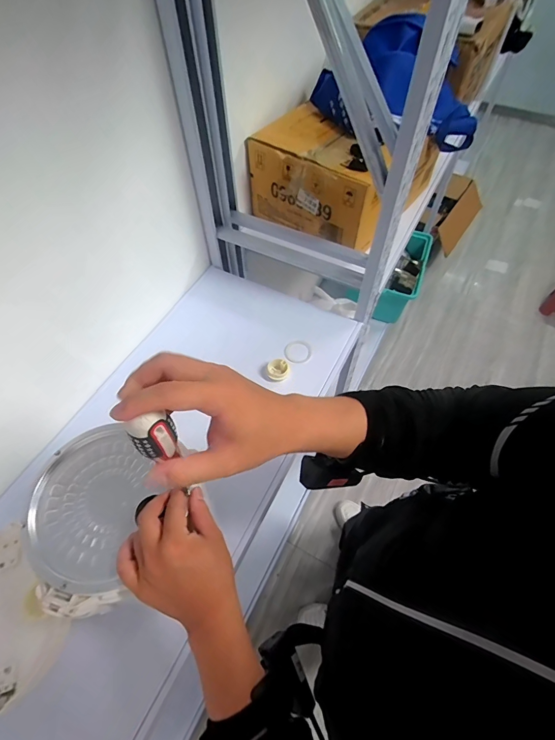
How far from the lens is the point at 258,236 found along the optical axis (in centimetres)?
88.2

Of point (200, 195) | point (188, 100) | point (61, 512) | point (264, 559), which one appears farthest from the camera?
point (264, 559)

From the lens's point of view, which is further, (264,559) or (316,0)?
(264,559)

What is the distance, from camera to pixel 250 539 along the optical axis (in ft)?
1.91

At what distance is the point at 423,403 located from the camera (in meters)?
0.39

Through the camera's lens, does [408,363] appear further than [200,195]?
Yes

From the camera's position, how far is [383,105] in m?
0.57

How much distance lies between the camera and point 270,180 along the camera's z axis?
3.025ft

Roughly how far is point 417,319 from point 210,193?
1.69 meters

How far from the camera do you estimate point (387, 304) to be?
70.95 inches

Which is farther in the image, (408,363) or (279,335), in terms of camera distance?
(408,363)

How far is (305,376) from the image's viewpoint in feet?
2.48

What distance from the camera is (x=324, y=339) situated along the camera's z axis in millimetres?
808

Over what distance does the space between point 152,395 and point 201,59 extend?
0.64 meters

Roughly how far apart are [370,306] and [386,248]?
0.20m

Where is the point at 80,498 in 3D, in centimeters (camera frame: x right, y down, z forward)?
(-23.2, 15.2, 43.5)

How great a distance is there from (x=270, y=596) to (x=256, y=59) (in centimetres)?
168.0

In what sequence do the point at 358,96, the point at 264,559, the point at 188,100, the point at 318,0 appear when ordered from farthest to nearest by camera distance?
the point at 264,559 → the point at 188,100 → the point at 358,96 → the point at 318,0

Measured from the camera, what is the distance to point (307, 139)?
96.1 centimetres

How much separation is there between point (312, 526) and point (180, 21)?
151.2 cm

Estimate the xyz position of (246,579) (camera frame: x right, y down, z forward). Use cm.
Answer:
(-11.5, 77.2, 135.7)

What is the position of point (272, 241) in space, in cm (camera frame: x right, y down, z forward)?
(-1.1, -30.0, 86.1)
